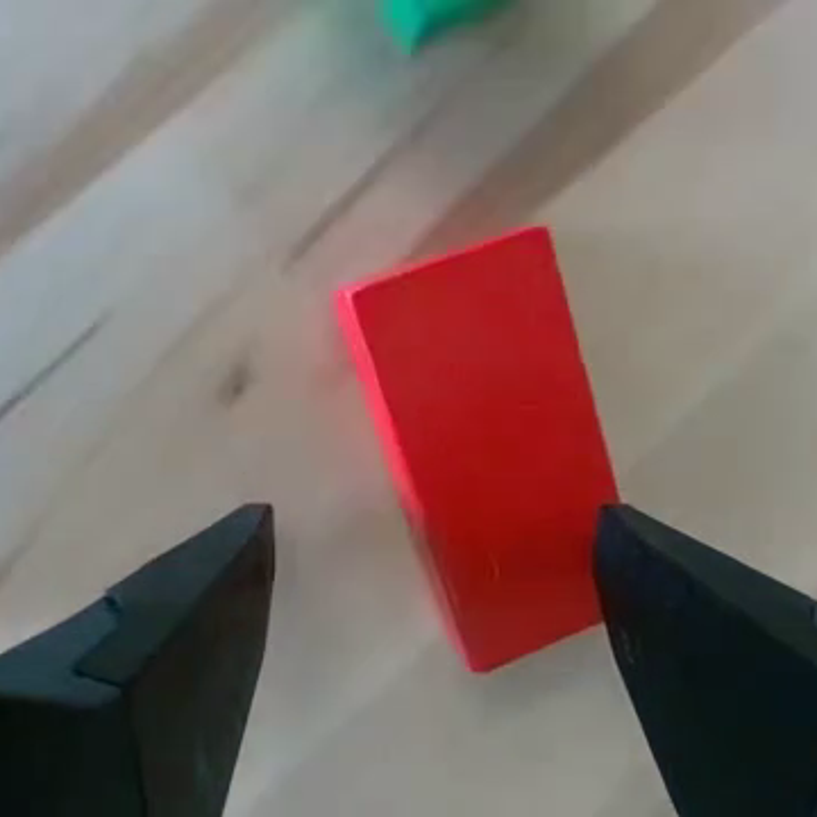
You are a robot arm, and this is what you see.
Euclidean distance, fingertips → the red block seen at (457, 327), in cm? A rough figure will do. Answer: around 3 centimeters
